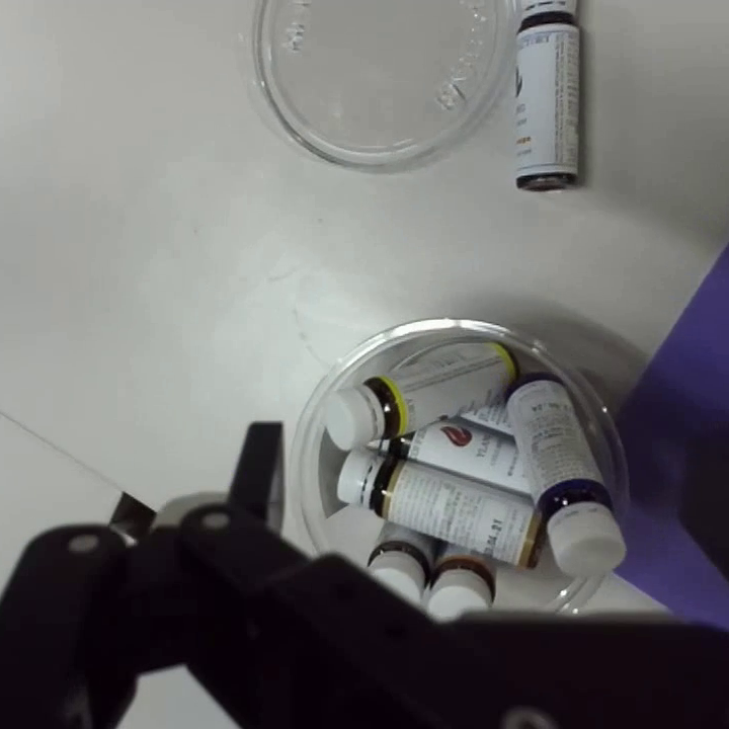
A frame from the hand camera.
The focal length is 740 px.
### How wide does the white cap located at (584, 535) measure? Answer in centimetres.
About 2.1 centimetres, judging by the image.

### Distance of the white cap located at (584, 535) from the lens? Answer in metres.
0.231 metres.

